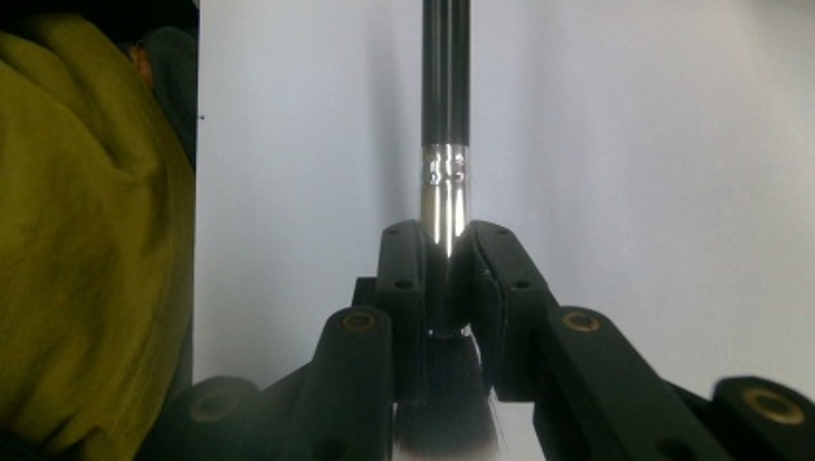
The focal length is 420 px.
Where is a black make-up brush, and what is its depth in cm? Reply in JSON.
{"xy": [446, 77], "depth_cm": 8.3}
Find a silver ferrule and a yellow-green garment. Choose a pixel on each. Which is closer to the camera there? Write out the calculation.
Silver ferrule: at (446, 193), depth ≈ 8.4 cm
Yellow-green garment: at (85, 241), depth ≈ 23.2 cm
Compare the depths: 8.4 < 23.2
Closer: silver ferrule
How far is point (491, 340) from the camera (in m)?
0.078
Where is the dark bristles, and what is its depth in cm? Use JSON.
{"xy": [444, 404], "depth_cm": 8.0}
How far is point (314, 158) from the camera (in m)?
0.178
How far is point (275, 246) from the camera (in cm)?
17.0
